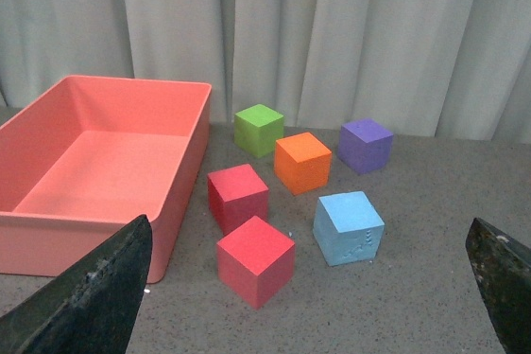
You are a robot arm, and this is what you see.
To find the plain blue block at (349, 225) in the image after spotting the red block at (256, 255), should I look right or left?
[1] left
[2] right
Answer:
[2]
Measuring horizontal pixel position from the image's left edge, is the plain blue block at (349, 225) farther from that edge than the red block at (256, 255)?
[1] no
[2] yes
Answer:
[2]
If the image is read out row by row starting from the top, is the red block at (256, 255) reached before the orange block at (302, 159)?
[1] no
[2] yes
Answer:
[1]
